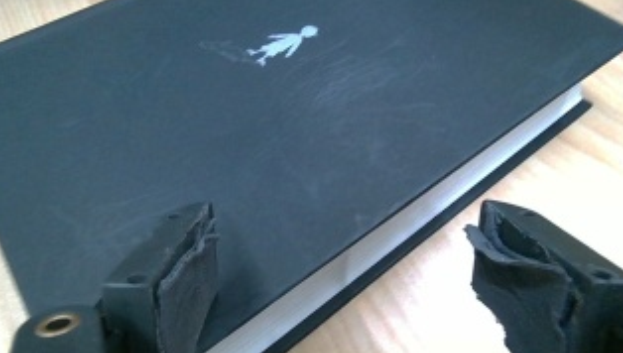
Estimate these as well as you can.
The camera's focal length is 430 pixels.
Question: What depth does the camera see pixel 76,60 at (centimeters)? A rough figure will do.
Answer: About 15 centimeters.

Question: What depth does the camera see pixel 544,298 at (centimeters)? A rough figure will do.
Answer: About 7 centimeters.

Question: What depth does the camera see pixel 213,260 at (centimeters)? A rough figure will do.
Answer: About 9 centimeters.

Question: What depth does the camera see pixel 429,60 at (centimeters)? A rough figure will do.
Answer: About 15 centimeters.

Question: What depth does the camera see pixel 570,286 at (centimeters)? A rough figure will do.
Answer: About 7 centimeters.

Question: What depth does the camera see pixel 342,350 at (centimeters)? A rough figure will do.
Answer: About 13 centimeters.

